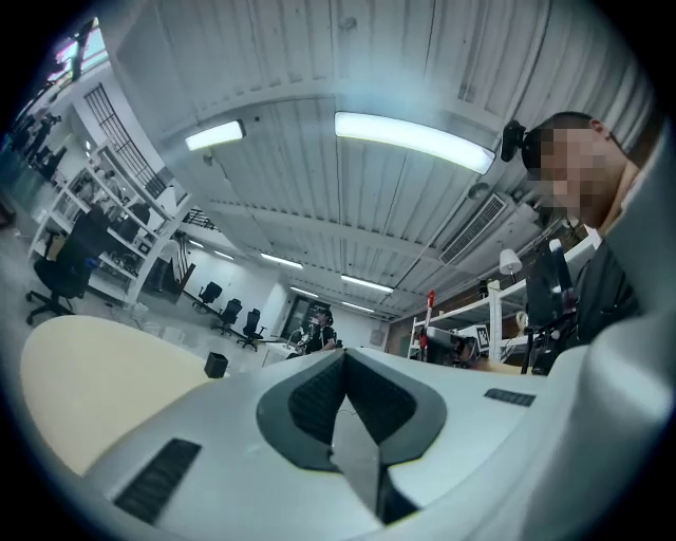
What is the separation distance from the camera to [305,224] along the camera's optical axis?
2650 millimetres

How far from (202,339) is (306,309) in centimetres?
329.4

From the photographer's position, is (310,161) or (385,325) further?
(385,325)

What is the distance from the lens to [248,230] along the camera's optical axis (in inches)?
152.49

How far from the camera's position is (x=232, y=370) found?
96.87 inches

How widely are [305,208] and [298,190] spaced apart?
36.0 centimetres

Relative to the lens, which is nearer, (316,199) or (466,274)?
(316,199)

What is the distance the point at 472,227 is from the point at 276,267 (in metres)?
5.180

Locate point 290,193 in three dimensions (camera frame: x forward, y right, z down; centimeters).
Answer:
(230.0, -77.5, -115.0)

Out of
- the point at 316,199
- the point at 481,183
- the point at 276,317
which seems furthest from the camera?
the point at 276,317

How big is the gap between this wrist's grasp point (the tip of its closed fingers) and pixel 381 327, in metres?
5.921

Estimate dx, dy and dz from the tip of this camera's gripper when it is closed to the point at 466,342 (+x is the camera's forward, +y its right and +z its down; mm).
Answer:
(170, 268, 113)

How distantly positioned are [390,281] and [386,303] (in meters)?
1.693

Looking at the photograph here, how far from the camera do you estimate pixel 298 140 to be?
1.474 metres

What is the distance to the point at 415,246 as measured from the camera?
2.385 metres

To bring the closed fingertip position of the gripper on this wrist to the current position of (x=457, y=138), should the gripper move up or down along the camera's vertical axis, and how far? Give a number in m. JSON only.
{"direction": "up", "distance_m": 0.911}

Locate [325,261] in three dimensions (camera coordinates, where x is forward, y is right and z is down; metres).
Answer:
(4.099, -0.387, -0.160)

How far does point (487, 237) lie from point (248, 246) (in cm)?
580.7

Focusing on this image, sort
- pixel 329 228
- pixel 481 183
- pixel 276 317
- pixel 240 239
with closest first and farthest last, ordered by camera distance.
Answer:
pixel 481 183 → pixel 329 228 → pixel 240 239 → pixel 276 317

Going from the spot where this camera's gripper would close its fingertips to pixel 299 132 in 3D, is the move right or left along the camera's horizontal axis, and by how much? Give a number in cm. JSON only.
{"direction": "left", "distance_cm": 45.4}

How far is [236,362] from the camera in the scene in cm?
282.3

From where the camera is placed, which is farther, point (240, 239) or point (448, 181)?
point (240, 239)

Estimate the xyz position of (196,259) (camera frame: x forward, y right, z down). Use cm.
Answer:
(491.3, -551.0, -31.8)

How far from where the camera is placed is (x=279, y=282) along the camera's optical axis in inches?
204.27

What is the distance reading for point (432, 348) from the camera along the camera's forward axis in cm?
29.3

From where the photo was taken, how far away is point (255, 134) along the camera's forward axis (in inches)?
58.16

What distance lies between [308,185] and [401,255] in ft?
6.403
